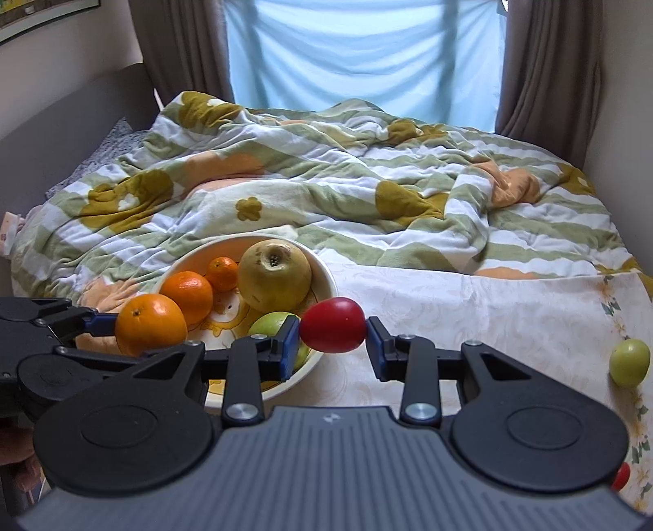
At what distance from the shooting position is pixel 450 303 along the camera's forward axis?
0.966 ft

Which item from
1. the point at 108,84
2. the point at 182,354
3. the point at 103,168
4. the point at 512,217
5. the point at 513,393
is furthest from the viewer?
the point at 108,84

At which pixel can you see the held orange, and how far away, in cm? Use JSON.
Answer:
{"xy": [149, 322], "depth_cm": 17.7}

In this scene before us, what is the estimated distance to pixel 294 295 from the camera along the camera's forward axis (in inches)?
10.69

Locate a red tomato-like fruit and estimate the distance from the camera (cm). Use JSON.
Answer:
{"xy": [333, 324], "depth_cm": 13.0}

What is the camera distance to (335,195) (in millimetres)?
705

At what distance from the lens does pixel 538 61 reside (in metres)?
0.82

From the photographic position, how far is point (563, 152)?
104.1cm

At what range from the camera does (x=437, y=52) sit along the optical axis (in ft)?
3.56

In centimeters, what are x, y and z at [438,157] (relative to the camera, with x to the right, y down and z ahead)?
(33.8, -29.3, 87.8)

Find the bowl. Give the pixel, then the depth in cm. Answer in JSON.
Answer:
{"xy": [326, 273], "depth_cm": 28.9}

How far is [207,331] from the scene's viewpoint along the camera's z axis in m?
0.28

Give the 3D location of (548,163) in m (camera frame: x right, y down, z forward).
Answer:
(0.774, -0.308, 0.842)

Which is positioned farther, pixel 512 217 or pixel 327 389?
pixel 512 217

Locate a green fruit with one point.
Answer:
(630,361)

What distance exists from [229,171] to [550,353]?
83.1 cm

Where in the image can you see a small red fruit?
(621,476)

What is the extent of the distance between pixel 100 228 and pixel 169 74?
3.091 ft

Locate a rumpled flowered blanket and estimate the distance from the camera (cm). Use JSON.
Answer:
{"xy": [326, 184], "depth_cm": 73.2}

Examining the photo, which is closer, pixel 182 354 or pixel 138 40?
pixel 182 354

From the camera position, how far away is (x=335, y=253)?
23.24 inches

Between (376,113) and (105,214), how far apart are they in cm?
99.8

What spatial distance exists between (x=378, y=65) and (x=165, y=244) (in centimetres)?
115.9
